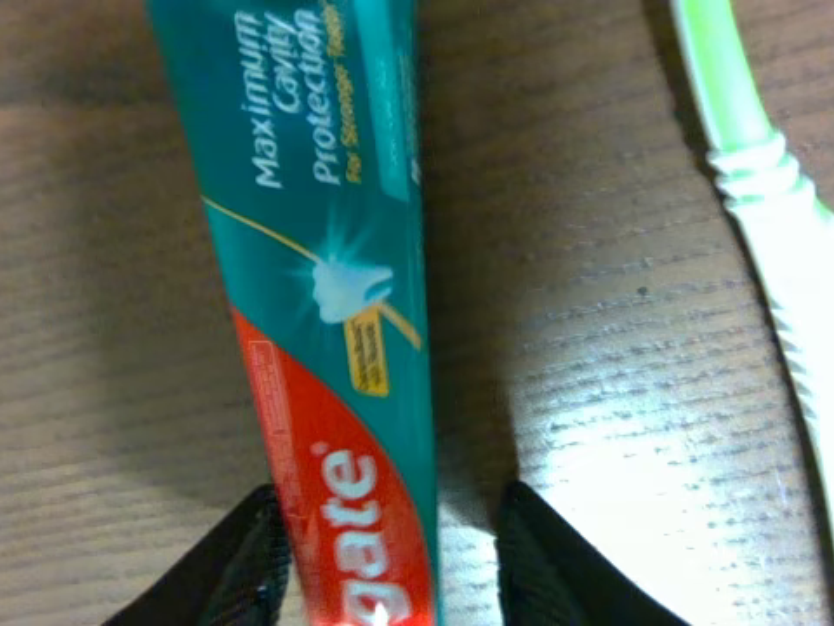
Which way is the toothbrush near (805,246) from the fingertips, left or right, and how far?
Roughly 2.3 inches to the right for the toothbrush near (805,246).
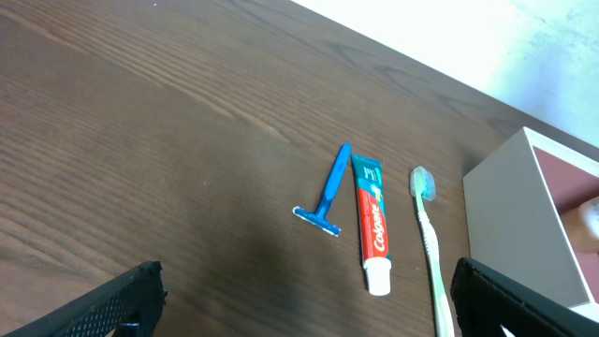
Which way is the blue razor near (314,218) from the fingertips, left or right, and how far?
Roughly 0.5 inches to the right for the blue razor near (314,218).
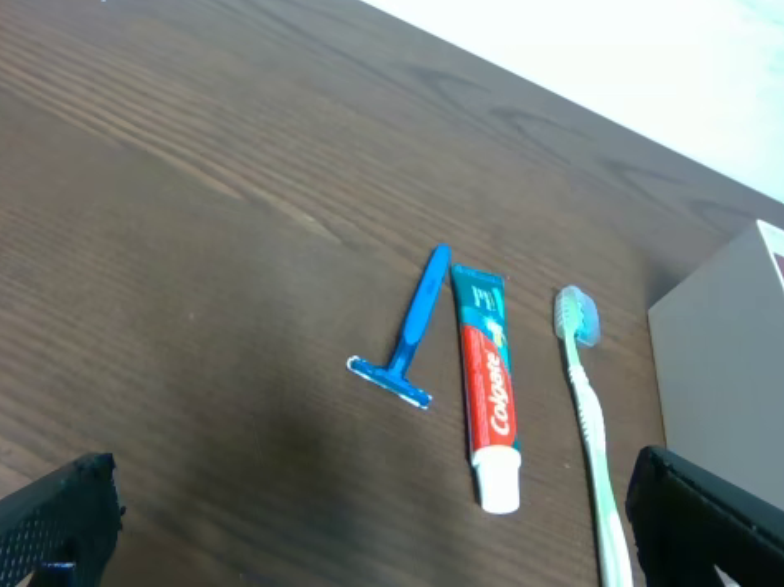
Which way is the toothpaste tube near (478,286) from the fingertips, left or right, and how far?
Roughly 2.7 inches to the right for the toothpaste tube near (478,286).
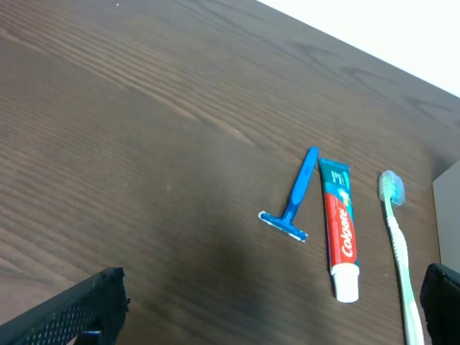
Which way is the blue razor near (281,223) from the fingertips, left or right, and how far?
Roughly 0.5 inches to the right for the blue razor near (281,223).
